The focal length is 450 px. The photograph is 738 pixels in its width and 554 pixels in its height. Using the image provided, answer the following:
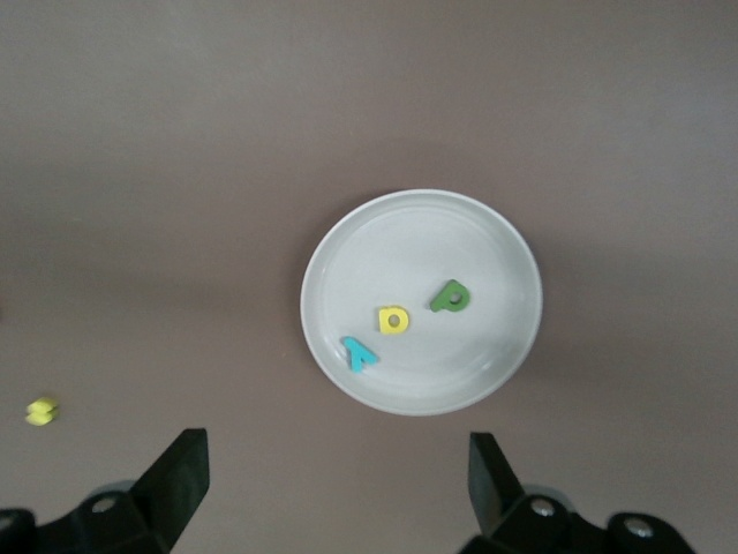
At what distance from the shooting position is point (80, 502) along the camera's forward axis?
1.546 ft

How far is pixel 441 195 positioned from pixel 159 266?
25.1 cm

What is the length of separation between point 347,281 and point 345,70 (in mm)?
167

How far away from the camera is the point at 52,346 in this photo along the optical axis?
41.8 centimetres

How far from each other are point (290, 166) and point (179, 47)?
0.397ft

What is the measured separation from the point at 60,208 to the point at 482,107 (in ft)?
1.188

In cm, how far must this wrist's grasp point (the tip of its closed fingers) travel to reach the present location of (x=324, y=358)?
22.9

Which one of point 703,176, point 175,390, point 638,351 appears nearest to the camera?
point 703,176

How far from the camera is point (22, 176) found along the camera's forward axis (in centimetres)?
37.2

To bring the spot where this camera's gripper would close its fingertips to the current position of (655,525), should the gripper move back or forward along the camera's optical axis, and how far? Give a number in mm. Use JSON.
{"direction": "back", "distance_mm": 70}

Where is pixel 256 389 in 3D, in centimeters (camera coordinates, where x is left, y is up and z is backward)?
(11.0, -10.5, -42.5)

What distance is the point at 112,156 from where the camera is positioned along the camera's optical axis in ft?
1.199

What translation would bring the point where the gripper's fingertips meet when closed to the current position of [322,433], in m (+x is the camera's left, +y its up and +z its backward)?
(0.038, -0.091, -0.272)

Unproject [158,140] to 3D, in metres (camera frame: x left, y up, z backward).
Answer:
(0.174, 0.113, -0.361)

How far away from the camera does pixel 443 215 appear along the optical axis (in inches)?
14.20

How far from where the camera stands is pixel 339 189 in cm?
36.8

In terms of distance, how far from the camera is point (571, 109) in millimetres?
344

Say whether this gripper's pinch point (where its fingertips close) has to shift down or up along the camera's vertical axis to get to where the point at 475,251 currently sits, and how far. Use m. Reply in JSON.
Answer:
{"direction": "up", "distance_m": 0.083}

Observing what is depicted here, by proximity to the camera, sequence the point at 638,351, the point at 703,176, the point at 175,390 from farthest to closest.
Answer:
the point at 175,390 > the point at 638,351 > the point at 703,176

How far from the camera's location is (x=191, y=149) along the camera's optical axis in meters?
0.362

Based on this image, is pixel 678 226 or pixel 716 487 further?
pixel 716 487

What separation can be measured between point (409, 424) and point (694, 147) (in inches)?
13.26

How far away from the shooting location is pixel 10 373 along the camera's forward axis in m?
0.427

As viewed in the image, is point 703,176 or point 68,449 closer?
point 703,176

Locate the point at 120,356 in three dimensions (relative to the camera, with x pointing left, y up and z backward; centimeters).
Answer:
(23.8, -7.3, -41.9)

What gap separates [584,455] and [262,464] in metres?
0.318
